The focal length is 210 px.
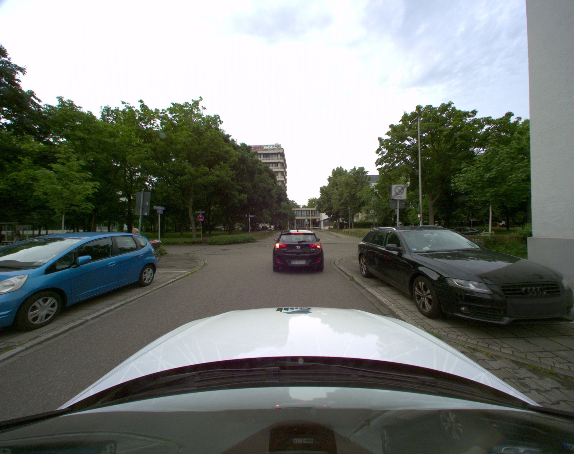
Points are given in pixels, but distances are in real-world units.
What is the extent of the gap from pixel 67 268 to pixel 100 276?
0.61 meters

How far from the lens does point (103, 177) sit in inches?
896

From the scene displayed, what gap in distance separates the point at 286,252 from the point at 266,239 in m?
19.8

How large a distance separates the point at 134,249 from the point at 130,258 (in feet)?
2.27

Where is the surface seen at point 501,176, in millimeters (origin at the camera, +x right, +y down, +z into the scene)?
(12141, -2822, 12393)

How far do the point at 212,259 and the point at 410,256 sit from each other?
389 inches

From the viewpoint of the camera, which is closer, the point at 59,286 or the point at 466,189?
the point at 59,286

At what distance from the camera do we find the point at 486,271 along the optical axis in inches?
111

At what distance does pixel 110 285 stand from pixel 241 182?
23.0 m

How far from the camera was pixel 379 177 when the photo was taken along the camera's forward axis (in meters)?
23.2

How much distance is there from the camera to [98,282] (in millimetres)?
4568

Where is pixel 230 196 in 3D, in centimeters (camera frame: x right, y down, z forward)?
(-686, -329, 2449)

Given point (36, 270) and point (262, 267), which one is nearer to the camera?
point (36, 270)

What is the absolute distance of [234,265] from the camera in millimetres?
9121

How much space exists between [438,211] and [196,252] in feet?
94.4

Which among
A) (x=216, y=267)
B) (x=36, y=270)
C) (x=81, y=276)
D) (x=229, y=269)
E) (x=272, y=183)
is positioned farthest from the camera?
(x=272, y=183)

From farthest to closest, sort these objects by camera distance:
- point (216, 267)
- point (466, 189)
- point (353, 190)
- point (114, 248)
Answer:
point (353, 190), point (466, 189), point (216, 267), point (114, 248)

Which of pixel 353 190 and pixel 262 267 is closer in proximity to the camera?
pixel 262 267

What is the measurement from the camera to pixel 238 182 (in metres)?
26.5

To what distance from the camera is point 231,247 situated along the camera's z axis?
17322mm

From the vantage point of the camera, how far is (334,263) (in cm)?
928

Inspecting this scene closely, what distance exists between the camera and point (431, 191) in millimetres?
22558

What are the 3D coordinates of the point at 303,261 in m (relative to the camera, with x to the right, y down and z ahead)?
(0.41, 1.15, 6.98)
